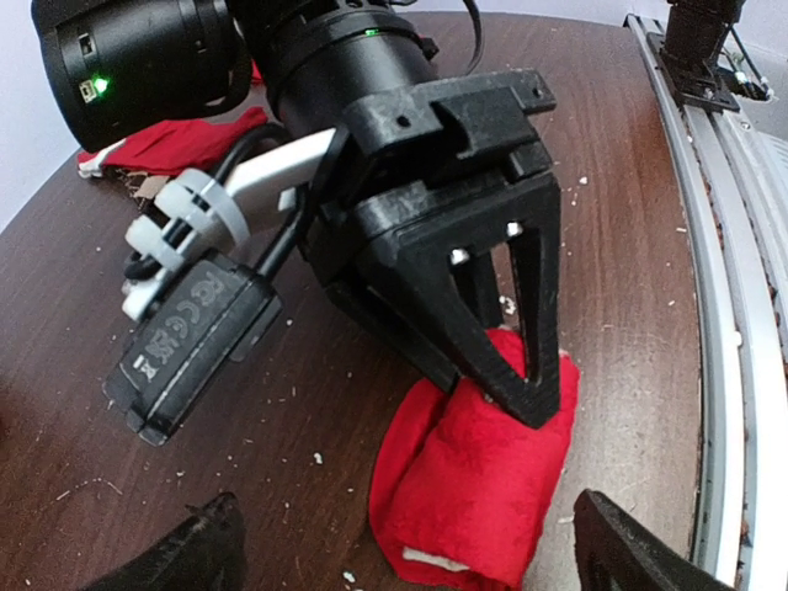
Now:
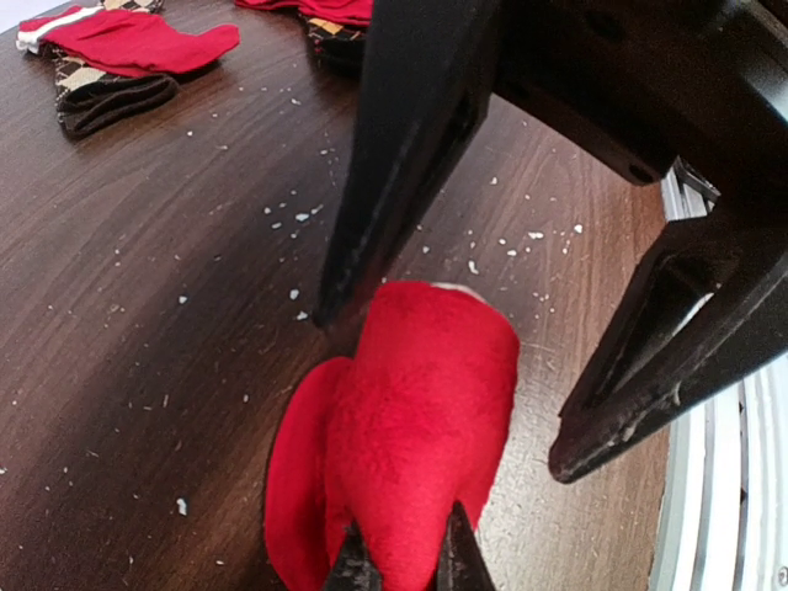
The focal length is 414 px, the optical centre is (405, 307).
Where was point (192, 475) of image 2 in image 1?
[322, 435]
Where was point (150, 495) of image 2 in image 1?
[294, 457]
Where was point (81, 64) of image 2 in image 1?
[146, 174]
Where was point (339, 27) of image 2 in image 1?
hidden
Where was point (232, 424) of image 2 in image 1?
[343, 394]
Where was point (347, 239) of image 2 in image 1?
moved
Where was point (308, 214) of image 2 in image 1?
hidden
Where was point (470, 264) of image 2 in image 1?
hidden
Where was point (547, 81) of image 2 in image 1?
moved
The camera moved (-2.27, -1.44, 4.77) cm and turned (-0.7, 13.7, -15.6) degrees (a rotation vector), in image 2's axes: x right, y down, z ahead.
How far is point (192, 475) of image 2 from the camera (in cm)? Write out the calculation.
Same point in image 1: (322, 435)
Lens distortion: too large to triangulate
Estimated depth ≈ 10.4 cm
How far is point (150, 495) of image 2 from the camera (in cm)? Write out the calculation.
Same point in image 1: (294, 457)
Lens distortion: too large to triangulate
Estimated depth ≈ 9.7 cm
